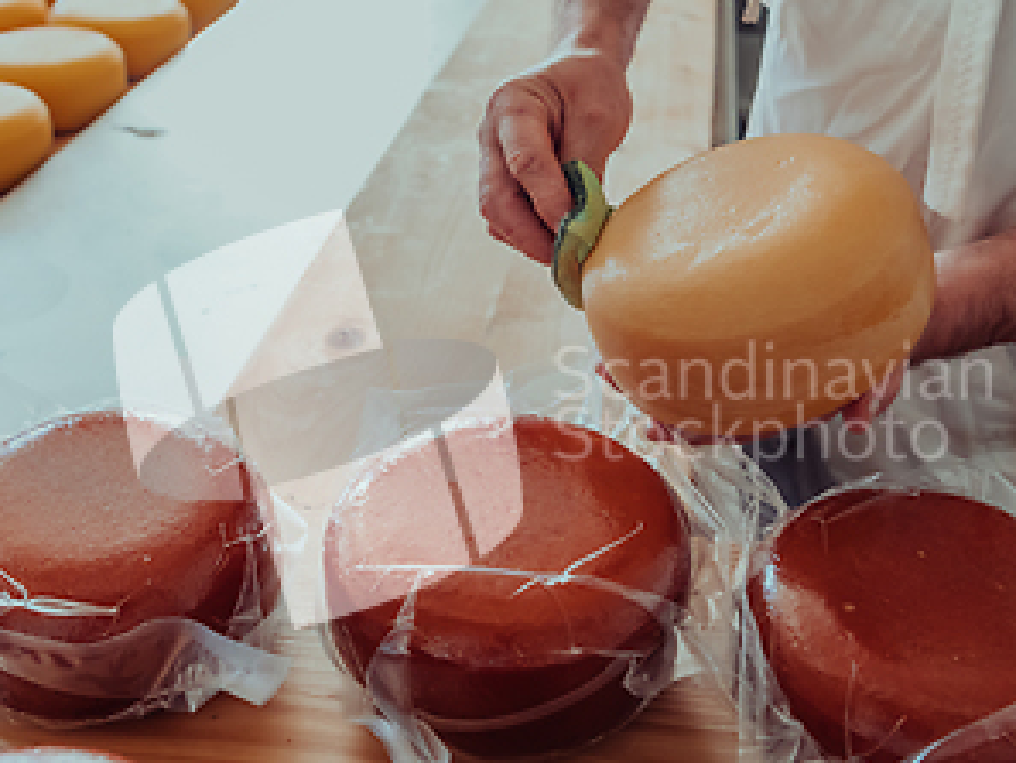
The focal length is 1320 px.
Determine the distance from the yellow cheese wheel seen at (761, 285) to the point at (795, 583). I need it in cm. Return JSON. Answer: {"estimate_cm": 18.5}
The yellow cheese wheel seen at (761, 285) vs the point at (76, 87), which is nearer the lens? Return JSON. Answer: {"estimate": "yellow cheese wheel seen at (761, 285)"}
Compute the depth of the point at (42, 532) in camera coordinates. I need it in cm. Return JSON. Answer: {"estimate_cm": 81.1}
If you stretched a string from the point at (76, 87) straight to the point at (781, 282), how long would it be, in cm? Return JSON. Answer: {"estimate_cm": 144.3}
